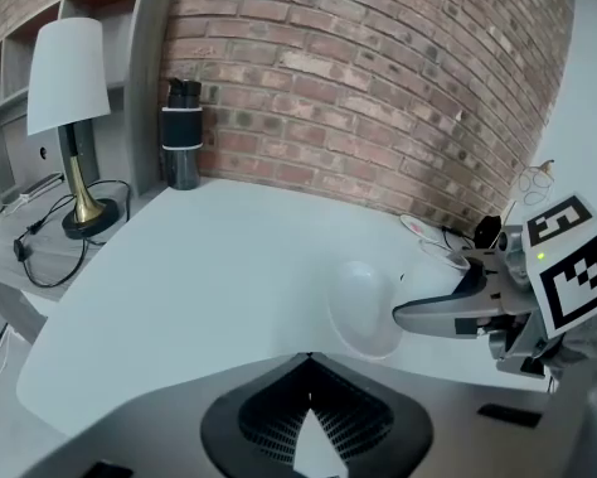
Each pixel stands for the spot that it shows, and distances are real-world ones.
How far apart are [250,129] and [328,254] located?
1.269 feet

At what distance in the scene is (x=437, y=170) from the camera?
545mm

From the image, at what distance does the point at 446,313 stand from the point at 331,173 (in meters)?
0.498

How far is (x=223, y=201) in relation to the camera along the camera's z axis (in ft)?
1.403

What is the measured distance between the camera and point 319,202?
0.547 metres

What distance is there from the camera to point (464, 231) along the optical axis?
2.267 ft

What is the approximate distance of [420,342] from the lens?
0.216m

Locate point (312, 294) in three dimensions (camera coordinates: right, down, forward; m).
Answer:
(0.020, 0.077, 0.257)

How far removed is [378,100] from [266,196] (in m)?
0.397

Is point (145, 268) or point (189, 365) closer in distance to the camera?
point (189, 365)

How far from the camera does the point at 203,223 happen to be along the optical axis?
0.339 meters

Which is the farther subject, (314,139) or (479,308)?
(314,139)

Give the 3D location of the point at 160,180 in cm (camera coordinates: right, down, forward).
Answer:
(-40.8, -18.1, 49.8)

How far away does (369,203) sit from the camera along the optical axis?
61.1cm

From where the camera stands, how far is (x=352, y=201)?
23.79 inches

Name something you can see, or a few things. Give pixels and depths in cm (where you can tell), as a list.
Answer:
- dark bottle (180, 134): 35.6 cm
- dish (359, 308): 25.0 cm
- white-shade lamp (68, 83)

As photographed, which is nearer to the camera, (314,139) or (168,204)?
(168,204)

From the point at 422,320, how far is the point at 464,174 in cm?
71.1
